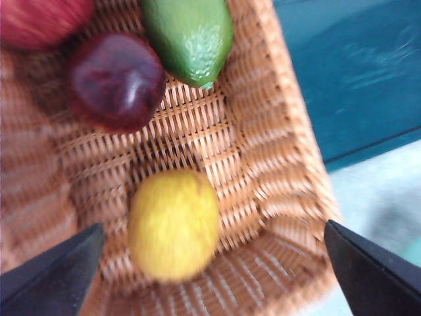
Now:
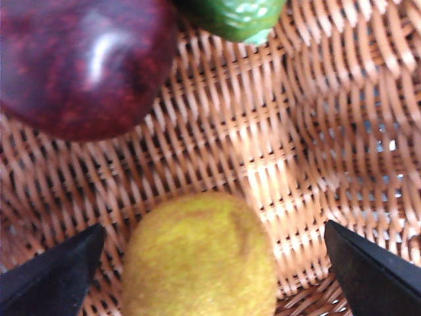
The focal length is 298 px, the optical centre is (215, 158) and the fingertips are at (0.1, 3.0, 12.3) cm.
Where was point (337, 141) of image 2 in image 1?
[255, 146]
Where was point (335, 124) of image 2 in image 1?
[253, 136]
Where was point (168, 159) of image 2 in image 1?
[156, 155]
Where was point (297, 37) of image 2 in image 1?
[230, 87]
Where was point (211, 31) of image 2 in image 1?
[183, 82]
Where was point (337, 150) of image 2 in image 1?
[256, 152]
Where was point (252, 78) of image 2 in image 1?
[206, 109]
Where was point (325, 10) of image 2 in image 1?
[241, 74]
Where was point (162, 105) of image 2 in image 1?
[154, 123]
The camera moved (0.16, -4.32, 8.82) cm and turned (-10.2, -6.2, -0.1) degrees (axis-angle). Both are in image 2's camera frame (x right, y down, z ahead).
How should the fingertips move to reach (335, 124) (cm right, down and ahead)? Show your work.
In image 1: (253, 136)
Lens distortion: small
With the camera's turn undone = (253, 136) rotated by (10.2, 6.2, 0.1) degrees = (288, 80)
Parallax in x = 288 - 335 = -47 px
Pixels from centre = 288 - 215 = 73 px
Depth = (focal length × move right - pixels from centre × move ahead) / parallax = (298 × 0.16 - 73 × 8.82) / (-47) = (47.68 - 643.86) / (-47) = -596.18 / (-47) = 12.7 cm
Right of the camera = (x - centre x) × depth / focal length = (335 - 215) × 12.7 / 298 = 5.1 cm
Down from the camera = (y - centre y) × depth / focal length = (124 - 158) × 12.7 / 298 = -1.4 cm
Offset = (right, down, depth) - fingertips = (5.1, -1.4, 12.7) - (0.1, 3.0, 12.3) = (5.0, -4.4, 0.4) cm
Between the fingers? no
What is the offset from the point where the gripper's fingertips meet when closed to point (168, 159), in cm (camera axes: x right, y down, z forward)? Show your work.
In image 1: (156, 155)
Lens distortion: small
With the camera's turn undone = (156, 155) rotated by (10.2, 6.2, 0.1) degrees = (188, 102)
Parallax in y = 102 - 159 = -57 px
Pixels from centre = 102 - 158 = -56 px
Depth = (focal length × move down - pixels from centre × move ahead) / parallax = (298 × (-4.32) - (-56) × 8.82) / (-57) = (-1287.36 - (-493.92)) / (-57) = -793.44 / (-57) = 13.9 cm
Right of the camera = (x - centre x) × depth / focal length = (168 - 215) × 13.9 / 298 = -2.2 cm
Down from the camera = (y - centre y) × depth / focal length = (159 - 158) × 13.9 / 298 = 0.0 cm
Offset = (right, down, depth) - fingertips = (-2.2, 0.0, 13.9) - (0.1, 3.0, 12.3) = (-2.3, -3.0, 1.6) cm
Between the fingers? no
